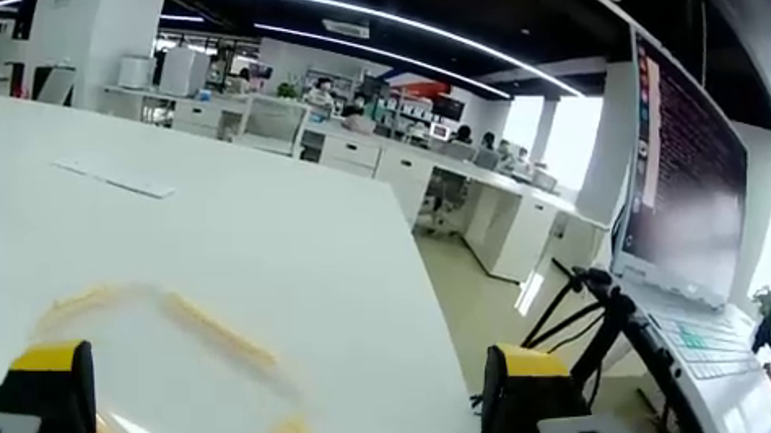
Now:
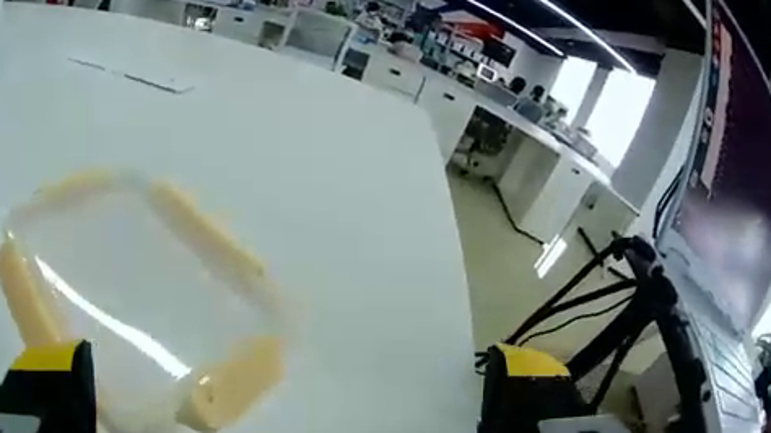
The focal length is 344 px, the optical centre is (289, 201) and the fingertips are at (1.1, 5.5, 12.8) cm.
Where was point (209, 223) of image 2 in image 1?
[219, 326]
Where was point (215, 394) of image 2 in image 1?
out of view
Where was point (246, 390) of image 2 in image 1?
out of view
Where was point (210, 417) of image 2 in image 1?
out of view
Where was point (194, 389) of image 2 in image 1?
out of view
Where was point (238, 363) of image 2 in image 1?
out of view
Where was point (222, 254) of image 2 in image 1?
[236, 351]
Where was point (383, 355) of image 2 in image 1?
[390, 415]
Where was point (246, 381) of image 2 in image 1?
out of view
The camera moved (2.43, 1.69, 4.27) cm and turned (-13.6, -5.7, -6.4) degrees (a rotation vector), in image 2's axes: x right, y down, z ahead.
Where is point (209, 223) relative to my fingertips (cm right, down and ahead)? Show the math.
Match in image 1: (219, 326)
Lens distortion: too large to triangulate
Depth by eye ≈ 27.9 cm
Right of the camera = (x - centre x) × depth / focal length = (209 - 289) × 27.9 / 344 = -6.5 cm
Down from the camera = (y - centre y) × depth / focal length = (223 - 201) × 27.9 / 344 = 1.8 cm
From the fingertips = (right, down, depth) - fingertips = (-6.5, 1.8, 27.9) - (1.1, 5.5, 12.8) = (-7.6, -3.7, 15.1) cm
If I closed now, would that point be between the fingertips? no
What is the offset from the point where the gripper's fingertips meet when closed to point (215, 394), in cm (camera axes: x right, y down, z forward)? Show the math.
Match in image 1: out of view, so can't triangulate
Depth by eye ≈ 15.7 cm
Right of the camera ≈ -3.9 cm
Down from the camera ≈ 10.1 cm
From the fingertips = (right, down, depth) - fingertips = (-3.9, 10.1, 15.7) - (1.1, 5.5, 12.8) = (-5.0, 4.6, 2.9) cm
If I closed now, would that point be between the fingertips? no
